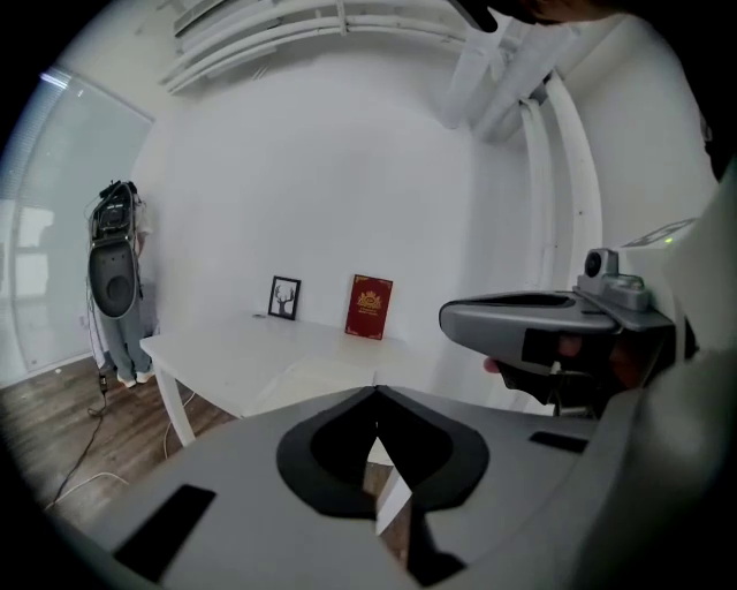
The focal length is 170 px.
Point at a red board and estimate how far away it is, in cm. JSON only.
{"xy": [369, 307], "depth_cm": 76.0}
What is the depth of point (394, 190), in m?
0.75
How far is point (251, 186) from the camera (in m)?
0.79
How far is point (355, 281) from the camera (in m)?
0.76
